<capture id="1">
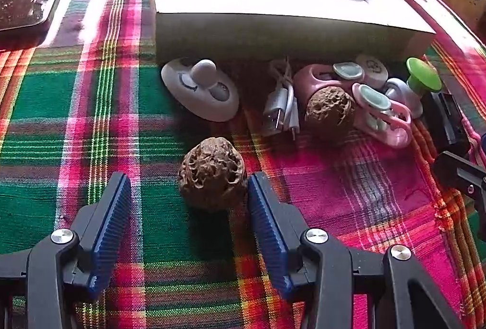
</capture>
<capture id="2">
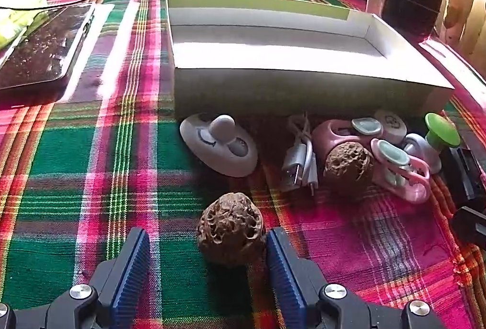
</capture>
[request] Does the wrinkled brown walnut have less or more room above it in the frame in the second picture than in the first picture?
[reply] More
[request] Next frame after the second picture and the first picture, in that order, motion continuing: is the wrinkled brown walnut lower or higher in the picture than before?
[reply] Higher
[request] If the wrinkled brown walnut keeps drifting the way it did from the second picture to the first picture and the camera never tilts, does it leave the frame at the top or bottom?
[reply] Top
